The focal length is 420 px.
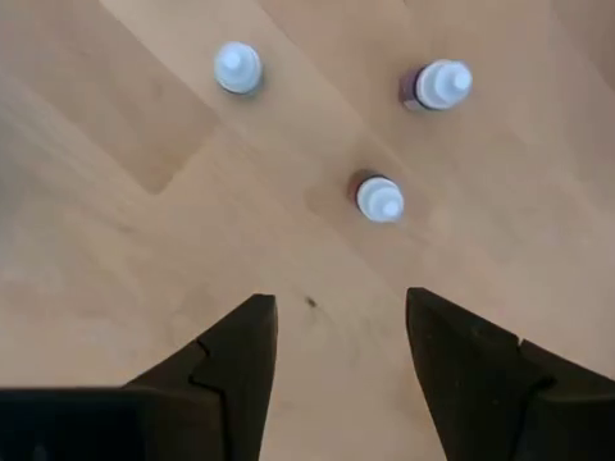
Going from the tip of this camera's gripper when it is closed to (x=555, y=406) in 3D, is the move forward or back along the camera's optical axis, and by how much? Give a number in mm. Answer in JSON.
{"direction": "back", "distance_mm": 55}

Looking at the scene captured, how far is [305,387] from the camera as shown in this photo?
22.6 cm

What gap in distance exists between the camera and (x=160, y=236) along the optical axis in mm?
198

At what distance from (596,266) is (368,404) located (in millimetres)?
145

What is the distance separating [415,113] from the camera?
19.5 centimetres

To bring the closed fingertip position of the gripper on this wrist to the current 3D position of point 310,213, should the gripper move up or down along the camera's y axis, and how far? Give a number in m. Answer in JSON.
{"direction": "up", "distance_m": 0.027}

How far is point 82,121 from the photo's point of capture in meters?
0.182

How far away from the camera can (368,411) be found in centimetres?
23.4

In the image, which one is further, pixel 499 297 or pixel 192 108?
pixel 499 297

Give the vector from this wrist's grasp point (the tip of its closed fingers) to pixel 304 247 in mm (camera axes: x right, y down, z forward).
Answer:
(-11, -10, 97)

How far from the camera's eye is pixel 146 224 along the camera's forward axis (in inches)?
7.74

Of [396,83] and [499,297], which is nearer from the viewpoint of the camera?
[396,83]

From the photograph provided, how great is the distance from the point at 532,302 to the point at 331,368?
115 millimetres

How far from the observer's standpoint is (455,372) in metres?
0.080

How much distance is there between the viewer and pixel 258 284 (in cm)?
21.0

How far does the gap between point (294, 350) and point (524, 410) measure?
16.9 centimetres

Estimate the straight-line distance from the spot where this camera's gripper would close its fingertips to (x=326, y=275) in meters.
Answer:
0.102

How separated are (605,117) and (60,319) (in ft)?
0.943

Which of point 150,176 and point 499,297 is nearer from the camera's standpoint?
point 150,176

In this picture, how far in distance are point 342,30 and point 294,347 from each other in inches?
6.18

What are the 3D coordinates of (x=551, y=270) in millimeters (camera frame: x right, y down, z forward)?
(130, 22, 222)

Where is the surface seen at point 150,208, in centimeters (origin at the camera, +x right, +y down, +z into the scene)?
(-7.4, -1.1, 19.5)

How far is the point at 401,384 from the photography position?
0.231 meters

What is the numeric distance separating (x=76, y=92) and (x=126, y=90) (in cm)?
2.2

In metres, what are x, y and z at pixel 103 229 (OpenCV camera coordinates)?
(-0.098, 0.000, 0.195)
